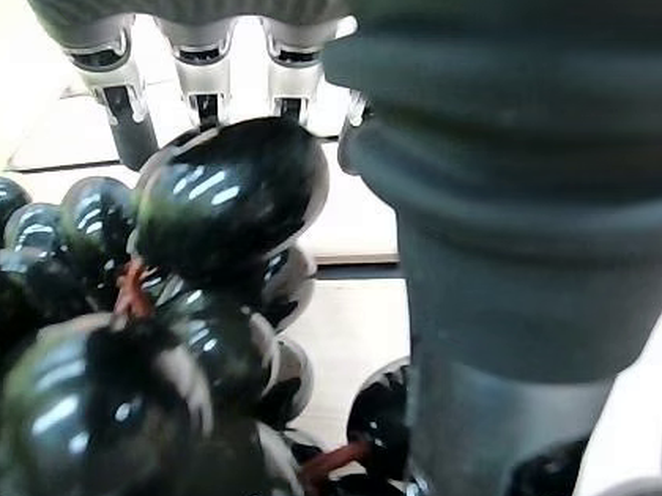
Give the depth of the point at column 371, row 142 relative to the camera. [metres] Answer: 0.069 metres
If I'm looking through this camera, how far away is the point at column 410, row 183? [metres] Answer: 0.065 metres
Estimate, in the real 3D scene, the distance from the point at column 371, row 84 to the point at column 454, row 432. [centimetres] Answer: 5.2 centimetres
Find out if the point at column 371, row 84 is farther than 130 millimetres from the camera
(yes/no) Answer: no
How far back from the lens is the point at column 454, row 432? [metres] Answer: 0.077 metres
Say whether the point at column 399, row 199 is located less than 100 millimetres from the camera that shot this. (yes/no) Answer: yes
